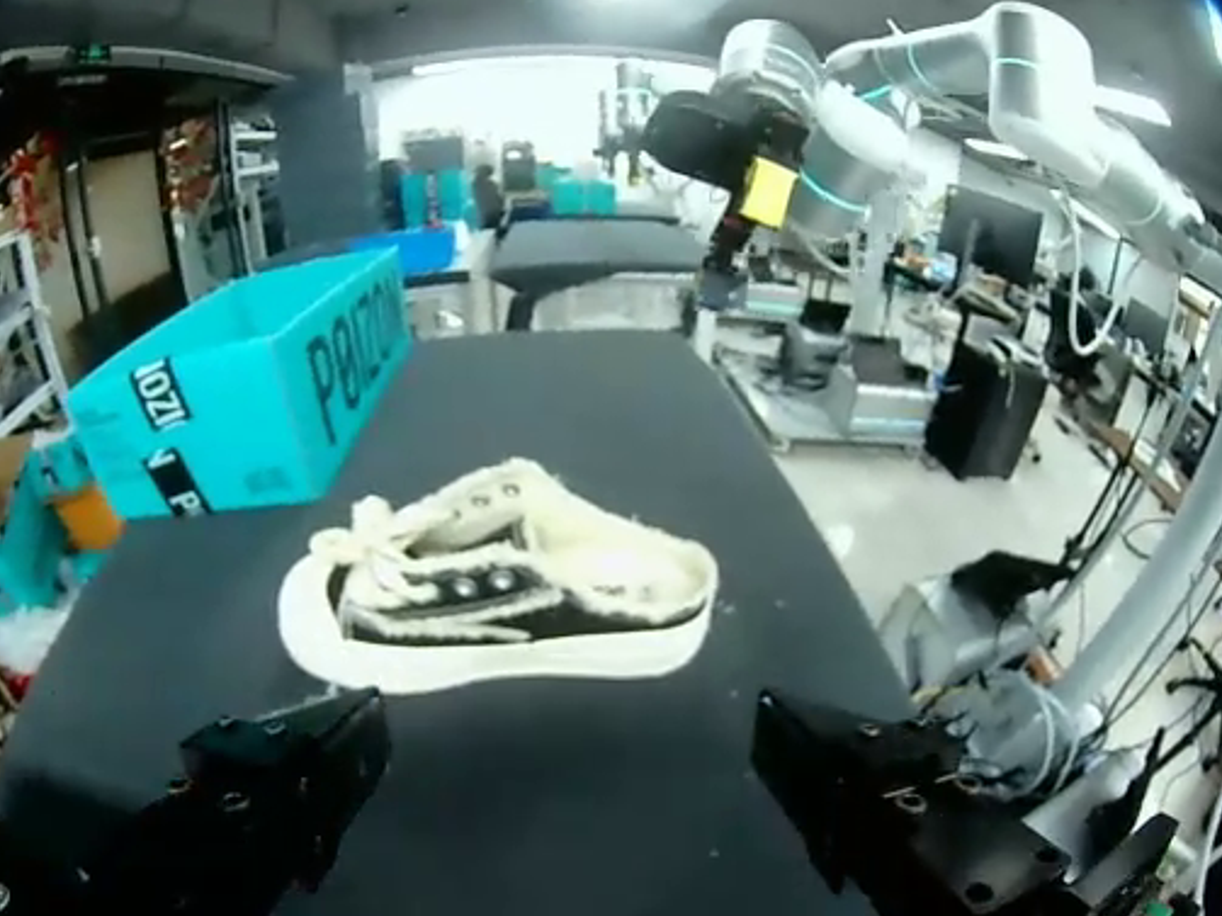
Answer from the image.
Is it true that the shoe is closer to the camera than the shoebox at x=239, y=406? yes
From the camera's view, which way should the shoe be slid if it is meant to get closer to the shoebox sideways: right or left? left
Held up as a printed transparency and seen from its reverse side, which side of the shoe would the shoebox be on, right or left? right
Towing the shoebox and the shoe away from the lens together, is the shoe the trailing one? yes
